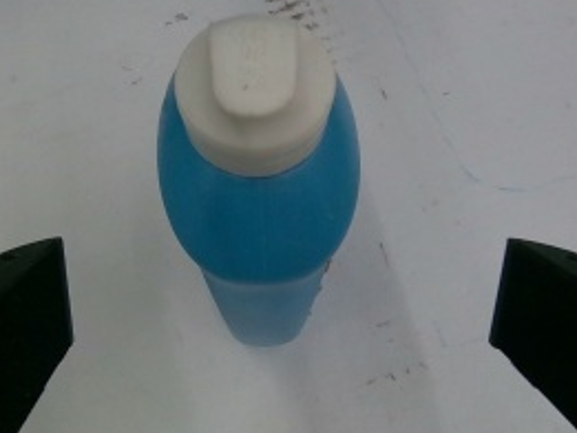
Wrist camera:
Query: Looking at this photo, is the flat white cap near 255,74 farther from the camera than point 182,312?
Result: No
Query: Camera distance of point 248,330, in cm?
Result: 20.4 centimetres
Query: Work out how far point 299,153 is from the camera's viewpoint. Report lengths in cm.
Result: 9.8 centimetres
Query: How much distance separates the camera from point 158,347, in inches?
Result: 10.2 inches
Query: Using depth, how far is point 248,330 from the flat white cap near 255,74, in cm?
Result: 14.0 centimetres
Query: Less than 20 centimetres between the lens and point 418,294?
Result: No
